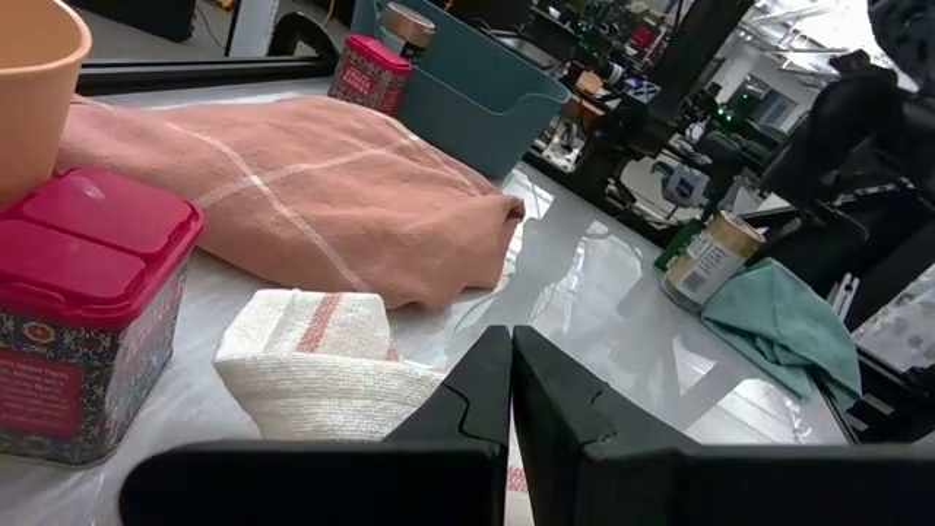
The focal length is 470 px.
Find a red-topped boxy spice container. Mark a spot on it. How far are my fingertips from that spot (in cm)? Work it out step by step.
Where the fingertips would meet: pixel (515, 350), depth ~ 11.0 cm
Red-topped boxy spice container: pixel (98, 233), depth ~ 14.4 cm
Forward = object depth - fingertip depth = 14.4 - 11.0 = 3.4 cm
Right of the fingertips ~ -12.5 cm
Down from the fingertips ~ -3.0 cm
Straight-line distance = sqrt(forward**2 + right**2 + down**2) = sqrt(3.4**2 + (-12.5)**2 + (-3.0)**2) = 13.3 cm
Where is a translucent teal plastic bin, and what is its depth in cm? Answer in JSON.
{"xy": [488, 89], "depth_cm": 62.6}
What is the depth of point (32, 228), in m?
0.134
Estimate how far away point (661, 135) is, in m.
0.636
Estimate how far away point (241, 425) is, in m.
0.197
